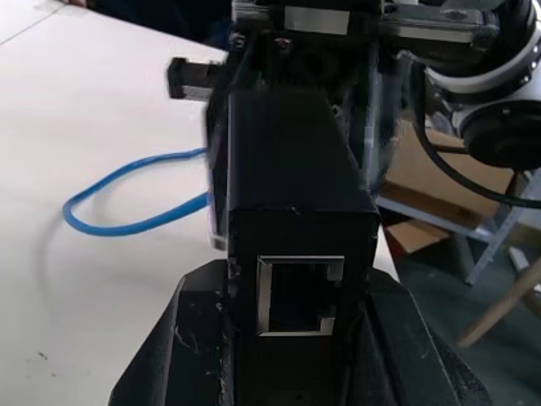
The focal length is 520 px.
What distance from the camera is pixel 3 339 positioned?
225 mm

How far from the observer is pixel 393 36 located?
14.7 centimetres

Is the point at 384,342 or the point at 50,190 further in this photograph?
the point at 50,190

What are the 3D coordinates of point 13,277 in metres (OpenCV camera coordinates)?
(-0.133, 0.039, 0.258)

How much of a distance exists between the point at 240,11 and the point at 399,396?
0.116 meters

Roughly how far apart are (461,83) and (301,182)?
0.869 feet

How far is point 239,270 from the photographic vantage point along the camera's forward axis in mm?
73

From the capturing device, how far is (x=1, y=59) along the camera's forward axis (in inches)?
18.69

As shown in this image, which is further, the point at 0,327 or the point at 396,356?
the point at 0,327

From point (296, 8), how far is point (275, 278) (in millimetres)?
92

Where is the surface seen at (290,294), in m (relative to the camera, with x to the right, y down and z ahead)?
(0.003, 0.014, 0.078)

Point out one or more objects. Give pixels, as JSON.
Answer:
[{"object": "blue Ethernet cable", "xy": [115, 231]}]

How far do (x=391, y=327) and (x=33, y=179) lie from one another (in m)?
0.314

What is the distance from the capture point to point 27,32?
56.2 centimetres

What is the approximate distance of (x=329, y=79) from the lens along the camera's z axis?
5.91 inches

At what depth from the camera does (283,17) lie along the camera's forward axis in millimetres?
145

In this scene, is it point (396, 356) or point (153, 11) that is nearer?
point (396, 356)

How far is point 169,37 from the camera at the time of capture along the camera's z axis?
716mm
